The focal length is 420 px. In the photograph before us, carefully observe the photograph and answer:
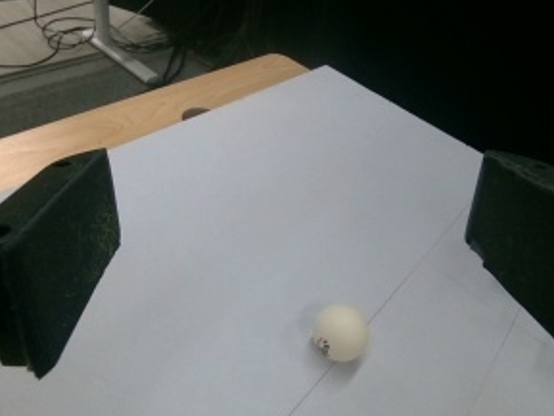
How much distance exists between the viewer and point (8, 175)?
0.400 meters

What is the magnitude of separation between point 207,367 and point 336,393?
9.2cm

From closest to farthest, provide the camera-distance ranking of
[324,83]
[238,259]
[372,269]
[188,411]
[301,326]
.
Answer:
[188,411] → [301,326] → [238,259] → [372,269] → [324,83]

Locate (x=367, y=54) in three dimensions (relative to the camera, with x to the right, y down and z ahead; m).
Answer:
(0.303, -0.518, 1.409)

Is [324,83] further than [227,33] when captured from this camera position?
No

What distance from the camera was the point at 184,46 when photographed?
2.032 metres

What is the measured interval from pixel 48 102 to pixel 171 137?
4.576 feet

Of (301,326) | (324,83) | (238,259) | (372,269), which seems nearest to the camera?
(301,326)

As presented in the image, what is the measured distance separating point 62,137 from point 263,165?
0.749 feet

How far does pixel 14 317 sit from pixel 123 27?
235.1 cm

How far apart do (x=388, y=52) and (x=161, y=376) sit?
1.304 meters

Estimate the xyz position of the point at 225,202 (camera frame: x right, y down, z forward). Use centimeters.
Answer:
(-5.1, -0.6, 40.6)

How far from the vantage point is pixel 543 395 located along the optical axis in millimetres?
328

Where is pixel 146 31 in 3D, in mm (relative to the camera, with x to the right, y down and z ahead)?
(-673, -909, 2116)

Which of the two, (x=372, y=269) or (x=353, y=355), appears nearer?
(x=353, y=355)

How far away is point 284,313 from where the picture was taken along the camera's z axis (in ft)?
1.085

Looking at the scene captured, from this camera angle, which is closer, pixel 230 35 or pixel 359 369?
pixel 359 369

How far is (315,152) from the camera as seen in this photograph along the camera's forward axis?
499mm

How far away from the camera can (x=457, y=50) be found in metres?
1.169

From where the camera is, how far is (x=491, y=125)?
3.794 feet

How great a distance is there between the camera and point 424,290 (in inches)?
14.95

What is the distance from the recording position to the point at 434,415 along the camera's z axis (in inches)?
11.71

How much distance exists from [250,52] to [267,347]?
1.471 meters
